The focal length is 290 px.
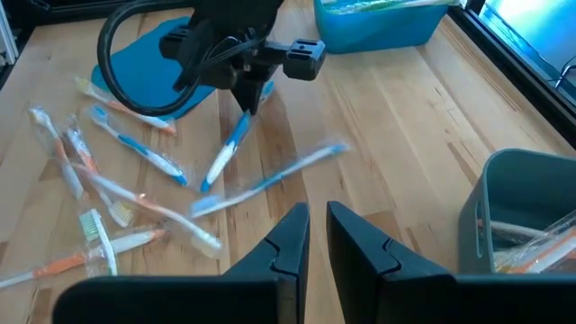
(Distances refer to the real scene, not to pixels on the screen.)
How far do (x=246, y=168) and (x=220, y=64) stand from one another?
124 millimetres

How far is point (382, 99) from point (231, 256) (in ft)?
0.902

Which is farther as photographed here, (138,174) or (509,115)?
(509,115)

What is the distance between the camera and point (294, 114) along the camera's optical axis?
1.252 ft

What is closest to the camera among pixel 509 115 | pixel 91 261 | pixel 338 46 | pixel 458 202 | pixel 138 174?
pixel 91 261

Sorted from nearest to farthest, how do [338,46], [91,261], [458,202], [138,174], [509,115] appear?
[91,261] → [458,202] → [138,174] → [509,115] → [338,46]

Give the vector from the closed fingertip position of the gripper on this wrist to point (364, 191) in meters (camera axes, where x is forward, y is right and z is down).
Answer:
(0.207, 0.066, 0.013)

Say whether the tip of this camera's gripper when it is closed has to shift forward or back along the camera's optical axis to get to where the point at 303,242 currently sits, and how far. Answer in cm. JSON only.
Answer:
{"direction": "back", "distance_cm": 3.6}

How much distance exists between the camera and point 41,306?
258mm

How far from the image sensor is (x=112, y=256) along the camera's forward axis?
273 mm

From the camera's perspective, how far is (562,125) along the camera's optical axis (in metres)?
0.351

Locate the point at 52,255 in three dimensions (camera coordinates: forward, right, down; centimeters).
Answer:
(28.4, -23.7, 9.2)

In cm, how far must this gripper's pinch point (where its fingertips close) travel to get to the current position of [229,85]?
19.3

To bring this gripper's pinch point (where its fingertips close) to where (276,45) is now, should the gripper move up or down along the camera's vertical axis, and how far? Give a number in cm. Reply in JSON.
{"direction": "up", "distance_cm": 14.2}

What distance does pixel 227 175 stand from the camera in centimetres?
33.1

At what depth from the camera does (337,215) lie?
0.091 meters

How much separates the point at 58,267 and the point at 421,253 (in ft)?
1.131

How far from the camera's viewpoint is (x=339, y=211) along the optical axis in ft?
0.307

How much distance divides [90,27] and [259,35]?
0.412m

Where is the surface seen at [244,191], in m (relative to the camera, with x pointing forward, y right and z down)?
(0.319, -0.054, 0.032)

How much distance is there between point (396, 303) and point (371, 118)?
1.126 feet

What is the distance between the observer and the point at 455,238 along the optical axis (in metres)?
0.284

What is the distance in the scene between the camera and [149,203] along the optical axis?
12.02 inches

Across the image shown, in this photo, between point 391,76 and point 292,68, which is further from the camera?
point 391,76

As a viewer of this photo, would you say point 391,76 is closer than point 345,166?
No

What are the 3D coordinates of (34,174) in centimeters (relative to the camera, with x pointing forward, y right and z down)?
(33.7, -30.2, 1.4)

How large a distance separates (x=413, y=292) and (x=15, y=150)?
1.572 ft
